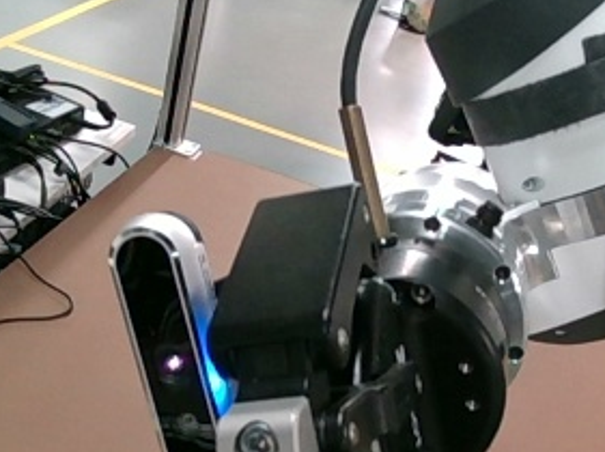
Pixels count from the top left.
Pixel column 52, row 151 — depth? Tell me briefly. 138.2 centimeters or so.
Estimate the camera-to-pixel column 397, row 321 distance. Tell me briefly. It's 28.3 centimeters away.
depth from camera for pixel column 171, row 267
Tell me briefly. Somewhere near 24.3 centimeters.
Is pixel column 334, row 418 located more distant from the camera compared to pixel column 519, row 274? no
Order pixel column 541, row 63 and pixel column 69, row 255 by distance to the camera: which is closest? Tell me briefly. Should be pixel column 541, row 63.
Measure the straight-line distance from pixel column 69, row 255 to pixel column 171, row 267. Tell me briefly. Around 96.0 centimeters.
